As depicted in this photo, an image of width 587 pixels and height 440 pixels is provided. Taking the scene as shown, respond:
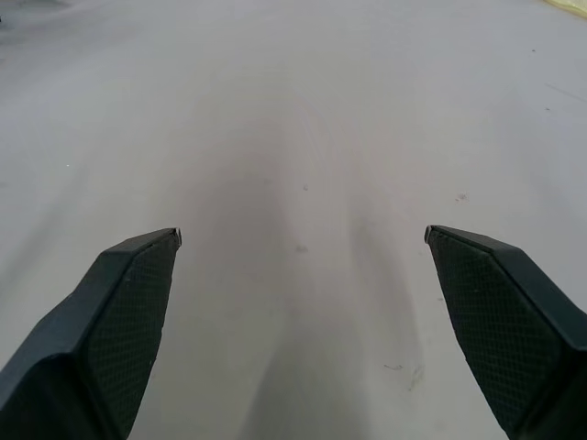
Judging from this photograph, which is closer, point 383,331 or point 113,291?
point 113,291

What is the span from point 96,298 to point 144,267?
0.046ft

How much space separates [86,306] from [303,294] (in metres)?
0.081

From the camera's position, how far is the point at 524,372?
0.064 meters

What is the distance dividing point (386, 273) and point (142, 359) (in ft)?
0.307

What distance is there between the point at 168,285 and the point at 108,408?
3.4cm

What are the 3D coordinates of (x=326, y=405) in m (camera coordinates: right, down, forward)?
(0.011, 0.055, 0.107)

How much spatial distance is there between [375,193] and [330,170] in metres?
0.025

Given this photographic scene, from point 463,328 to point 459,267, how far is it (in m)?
0.014

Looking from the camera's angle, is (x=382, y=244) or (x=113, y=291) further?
(x=382, y=244)

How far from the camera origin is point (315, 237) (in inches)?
5.89

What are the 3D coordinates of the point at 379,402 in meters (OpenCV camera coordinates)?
(0.027, 0.055, 0.108)

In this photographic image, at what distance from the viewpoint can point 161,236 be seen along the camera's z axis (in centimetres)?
8.9

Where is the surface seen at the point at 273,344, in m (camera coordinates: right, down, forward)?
(-0.005, 0.041, 0.118)

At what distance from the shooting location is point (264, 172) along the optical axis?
6.87 inches

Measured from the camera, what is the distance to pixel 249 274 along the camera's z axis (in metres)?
0.135

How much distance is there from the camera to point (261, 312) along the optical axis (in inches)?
4.92

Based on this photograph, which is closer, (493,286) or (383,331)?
(493,286)

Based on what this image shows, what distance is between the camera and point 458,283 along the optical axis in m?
0.086

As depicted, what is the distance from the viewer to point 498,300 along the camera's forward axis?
0.230 ft

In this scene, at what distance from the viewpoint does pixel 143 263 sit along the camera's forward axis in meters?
0.076
